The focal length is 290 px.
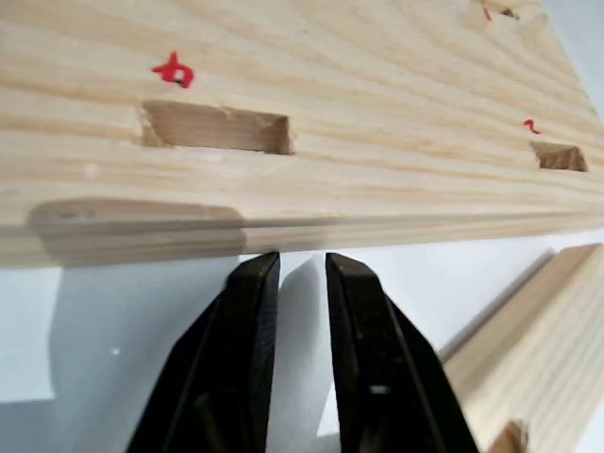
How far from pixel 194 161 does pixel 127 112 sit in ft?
0.06

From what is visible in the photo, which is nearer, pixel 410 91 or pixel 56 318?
pixel 56 318

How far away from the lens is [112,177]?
0.217 ft

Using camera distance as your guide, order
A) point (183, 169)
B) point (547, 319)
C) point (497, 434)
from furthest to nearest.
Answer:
point (547, 319) > point (497, 434) > point (183, 169)

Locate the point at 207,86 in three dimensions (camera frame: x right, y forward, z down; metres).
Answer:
(-0.026, 0.080, -0.044)

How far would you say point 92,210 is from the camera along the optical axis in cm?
6.3

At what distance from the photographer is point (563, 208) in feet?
0.41

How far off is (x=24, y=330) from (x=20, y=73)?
6.7 cm

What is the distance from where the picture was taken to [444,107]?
4.51 inches

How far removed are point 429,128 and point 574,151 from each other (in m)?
0.10

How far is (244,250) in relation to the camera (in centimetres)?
9.8

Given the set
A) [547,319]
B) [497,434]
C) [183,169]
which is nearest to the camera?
[183,169]

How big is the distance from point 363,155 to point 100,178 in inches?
2.87

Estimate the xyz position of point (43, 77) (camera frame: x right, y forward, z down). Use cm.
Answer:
(-6.1, 6.7, -3.9)

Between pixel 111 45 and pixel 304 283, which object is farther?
pixel 304 283

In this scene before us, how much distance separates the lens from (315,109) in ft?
0.30

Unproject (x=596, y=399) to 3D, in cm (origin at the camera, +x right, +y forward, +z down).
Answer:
(12.8, 12.0, 6.8)

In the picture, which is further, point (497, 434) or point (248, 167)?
point (497, 434)

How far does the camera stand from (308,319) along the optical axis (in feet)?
0.34

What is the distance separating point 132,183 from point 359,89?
7.9 cm

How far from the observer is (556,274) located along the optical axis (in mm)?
144

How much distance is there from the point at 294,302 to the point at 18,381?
8.1 cm

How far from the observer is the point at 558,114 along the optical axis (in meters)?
0.15
